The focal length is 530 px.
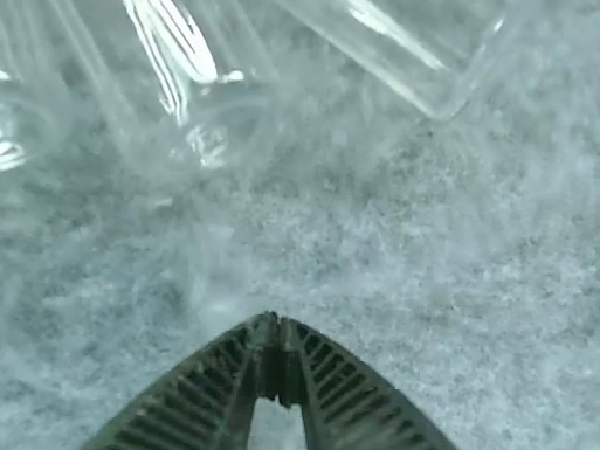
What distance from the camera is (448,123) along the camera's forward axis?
150mm

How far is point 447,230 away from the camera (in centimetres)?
14.5

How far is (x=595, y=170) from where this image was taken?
148 mm

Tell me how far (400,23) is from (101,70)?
0.287ft

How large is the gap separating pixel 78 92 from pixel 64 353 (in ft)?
0.24

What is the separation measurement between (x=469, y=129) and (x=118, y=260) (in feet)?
0.34

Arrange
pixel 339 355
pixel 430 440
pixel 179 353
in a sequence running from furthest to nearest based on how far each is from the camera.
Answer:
pixel 179 353
pixel 339 355
pixel 430 440

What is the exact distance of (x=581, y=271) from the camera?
0.470 ft

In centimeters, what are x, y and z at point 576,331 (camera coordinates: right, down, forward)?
(7.5, 2.9, 14.1)

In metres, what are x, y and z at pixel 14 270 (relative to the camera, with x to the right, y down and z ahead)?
(-0.075, 0.012, 0.142)

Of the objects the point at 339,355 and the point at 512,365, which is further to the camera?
the point at 512,365

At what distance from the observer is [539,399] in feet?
0.45

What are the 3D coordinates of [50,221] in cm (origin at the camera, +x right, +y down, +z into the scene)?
(-6.7, -0.1, 14.5)

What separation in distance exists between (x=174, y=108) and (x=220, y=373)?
8.0 cm

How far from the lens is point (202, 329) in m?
0.14

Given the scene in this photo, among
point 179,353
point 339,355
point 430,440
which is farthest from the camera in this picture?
point 179,353

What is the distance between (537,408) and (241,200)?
9.6 centimetres

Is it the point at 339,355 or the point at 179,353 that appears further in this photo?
the point at 179,353

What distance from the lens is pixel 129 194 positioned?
0.15m

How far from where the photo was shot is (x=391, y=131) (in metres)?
0.15

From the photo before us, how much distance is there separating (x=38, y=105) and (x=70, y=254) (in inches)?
1.74

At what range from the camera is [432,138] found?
0.15 metres
